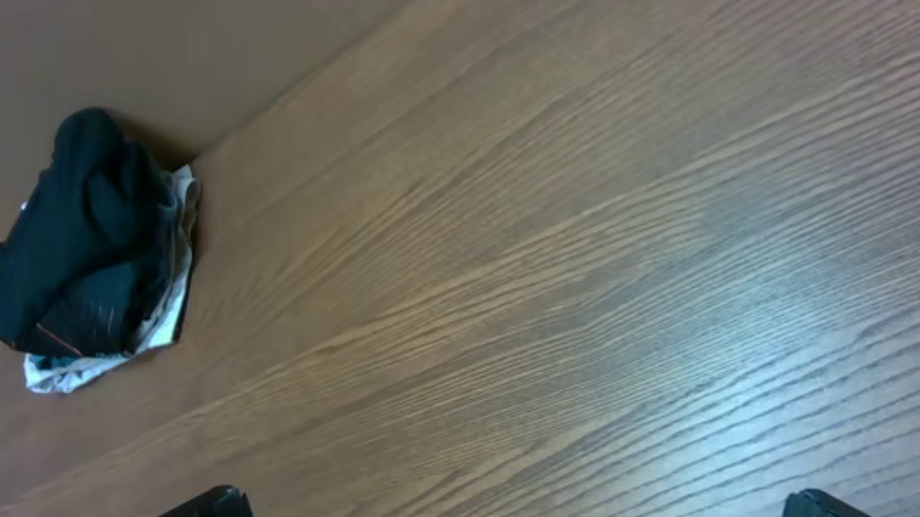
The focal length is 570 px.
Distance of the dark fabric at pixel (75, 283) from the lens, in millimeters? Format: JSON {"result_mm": 634}
